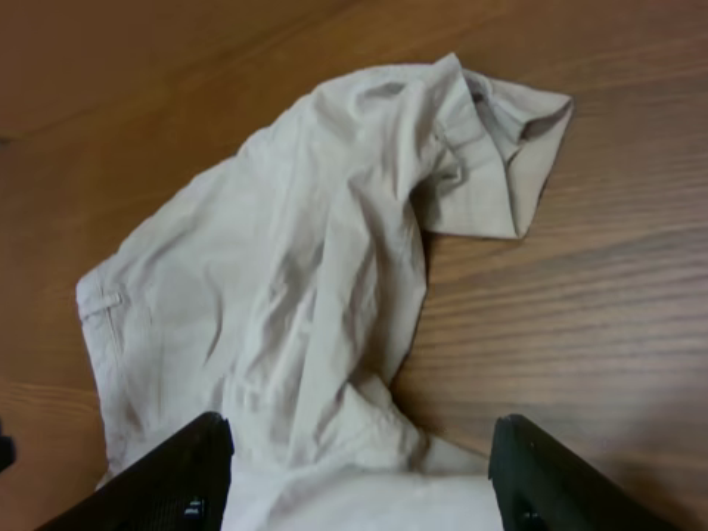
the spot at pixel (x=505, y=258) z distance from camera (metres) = 0.31
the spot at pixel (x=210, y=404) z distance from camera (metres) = 0.40
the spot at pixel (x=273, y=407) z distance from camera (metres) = 0.31
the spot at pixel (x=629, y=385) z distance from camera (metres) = 0.26
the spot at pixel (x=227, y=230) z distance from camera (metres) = 0.42
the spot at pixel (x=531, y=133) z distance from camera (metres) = 0.32
